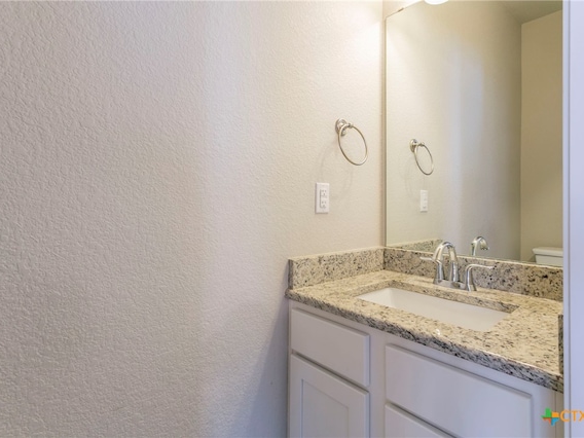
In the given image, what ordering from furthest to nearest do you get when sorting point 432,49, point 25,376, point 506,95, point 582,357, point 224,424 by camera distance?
point 432,49 > point 506,95 > point 224,424 > point 25,376 > point 582,357

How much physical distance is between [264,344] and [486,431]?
65 centimetres

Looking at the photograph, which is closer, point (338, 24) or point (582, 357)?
point (582, 357)

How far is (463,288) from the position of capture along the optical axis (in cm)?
109

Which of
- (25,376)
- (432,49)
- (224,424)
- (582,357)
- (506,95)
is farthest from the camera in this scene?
(432,49)

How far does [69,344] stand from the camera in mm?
740

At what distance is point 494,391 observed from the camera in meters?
0.60

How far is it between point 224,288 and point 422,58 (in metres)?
1.29

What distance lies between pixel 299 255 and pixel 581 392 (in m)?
0.79

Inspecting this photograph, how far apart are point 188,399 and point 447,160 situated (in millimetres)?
1302

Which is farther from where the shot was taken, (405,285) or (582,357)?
(405,285)

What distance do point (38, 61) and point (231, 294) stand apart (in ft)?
2.43

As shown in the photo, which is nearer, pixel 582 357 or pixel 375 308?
pixel 582 357

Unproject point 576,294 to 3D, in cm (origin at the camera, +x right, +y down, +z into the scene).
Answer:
(42, 11, 44)

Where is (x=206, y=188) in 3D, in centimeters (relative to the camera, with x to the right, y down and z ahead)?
(-25, -9, 92)

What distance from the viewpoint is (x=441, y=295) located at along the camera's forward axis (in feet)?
3.52

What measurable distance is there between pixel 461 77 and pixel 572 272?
114 centimetres

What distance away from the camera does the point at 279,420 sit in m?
1.08

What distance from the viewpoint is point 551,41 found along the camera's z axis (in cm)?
100

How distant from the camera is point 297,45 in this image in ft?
3.63

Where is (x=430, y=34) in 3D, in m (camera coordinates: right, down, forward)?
(0.61, -0.81, 1.35)

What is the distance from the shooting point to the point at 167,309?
864mm

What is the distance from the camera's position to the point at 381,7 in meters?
1.41
